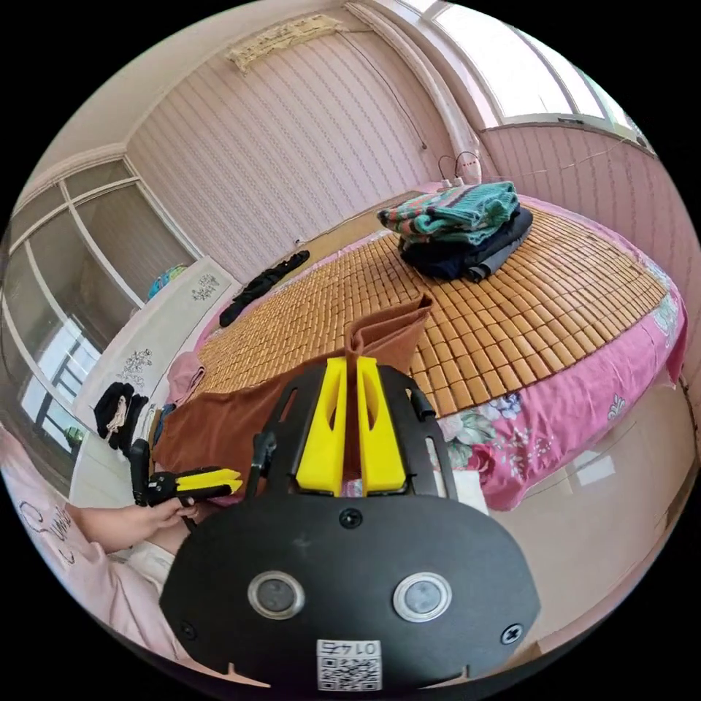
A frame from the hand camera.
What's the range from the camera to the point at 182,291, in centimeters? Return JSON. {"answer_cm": 139}
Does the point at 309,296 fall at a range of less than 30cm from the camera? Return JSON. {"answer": false}
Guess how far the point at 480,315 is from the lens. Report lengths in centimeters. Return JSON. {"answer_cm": 33}
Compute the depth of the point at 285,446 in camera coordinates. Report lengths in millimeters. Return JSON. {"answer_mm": 68}
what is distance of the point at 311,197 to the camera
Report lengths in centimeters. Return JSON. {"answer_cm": 153}
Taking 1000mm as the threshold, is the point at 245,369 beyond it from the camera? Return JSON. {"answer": false}
